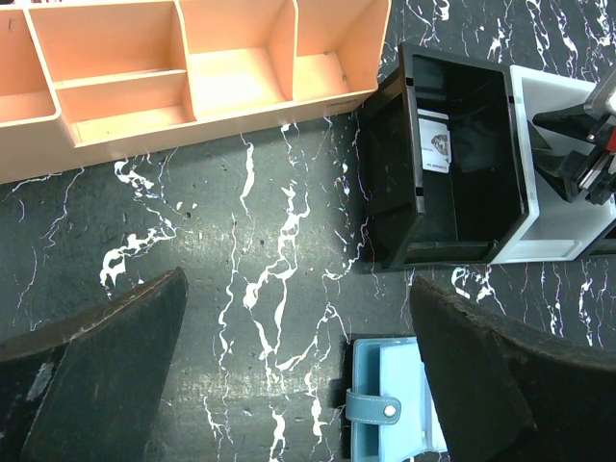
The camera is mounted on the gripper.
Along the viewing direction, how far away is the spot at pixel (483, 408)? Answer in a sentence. As far as I can tell, the spot at pixel (483, 408) is 8.8 centimetres from the camera.
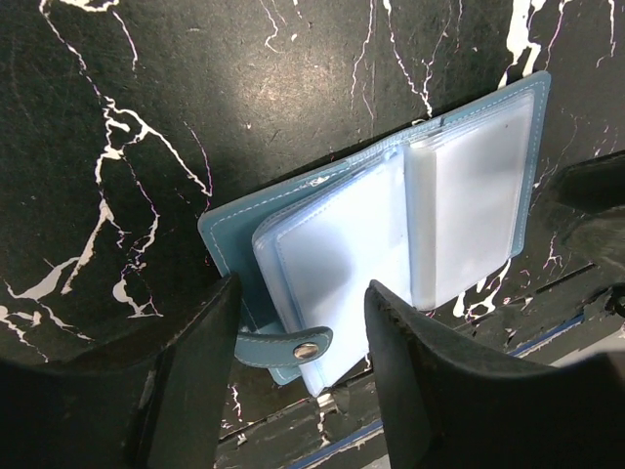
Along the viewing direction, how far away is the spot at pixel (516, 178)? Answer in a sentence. As far as I can tell, the spot at pixel (516, 178) is 17.6 centimetres from the camera.
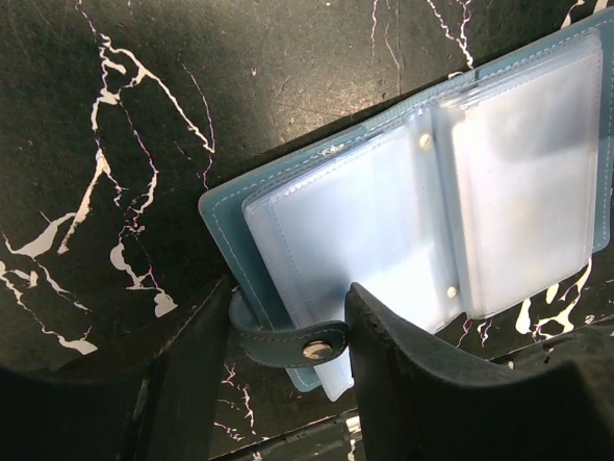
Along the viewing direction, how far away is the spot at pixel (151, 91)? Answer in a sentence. As far as I can tell, the spot at pixel (151, 91) is 11.3 centimetres from the camera.
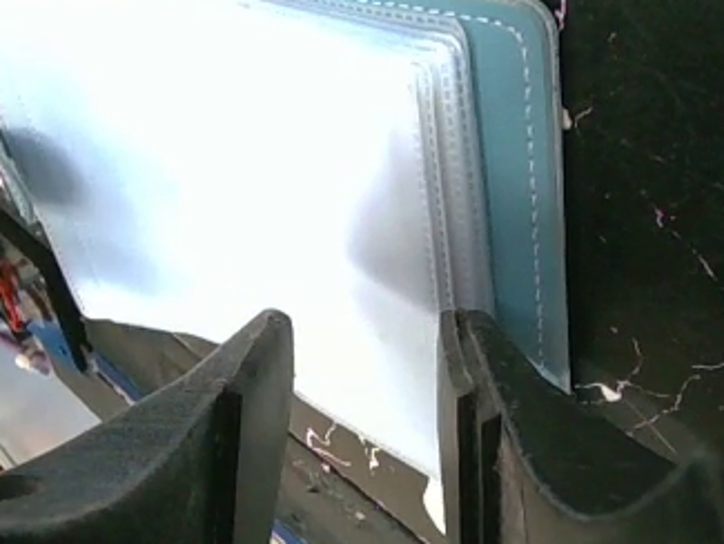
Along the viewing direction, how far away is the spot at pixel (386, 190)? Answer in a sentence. As far as I can tell, the spot at pixel (386, 190) is 14.2 centimetres from the camera.
